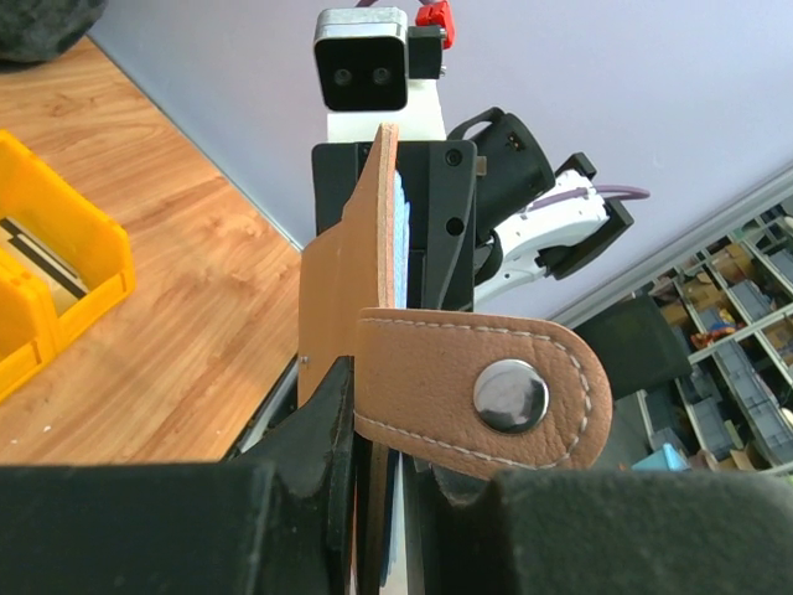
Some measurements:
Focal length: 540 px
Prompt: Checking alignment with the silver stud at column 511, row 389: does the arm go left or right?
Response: Right

